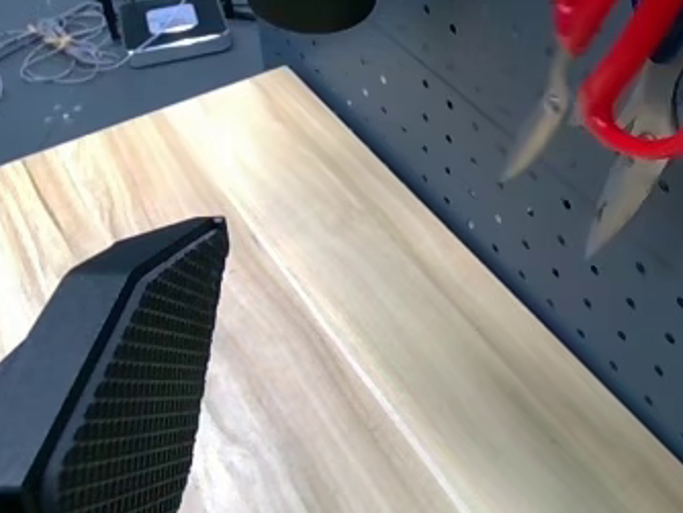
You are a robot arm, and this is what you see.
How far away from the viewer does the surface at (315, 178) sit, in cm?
Around 52.9 cm.
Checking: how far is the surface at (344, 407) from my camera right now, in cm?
Its depth is about 40.6 cm.
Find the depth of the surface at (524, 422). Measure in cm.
Depth: 39.3 cm.
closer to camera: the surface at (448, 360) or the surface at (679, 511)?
Pretty sure it's the surface at (679, 511).
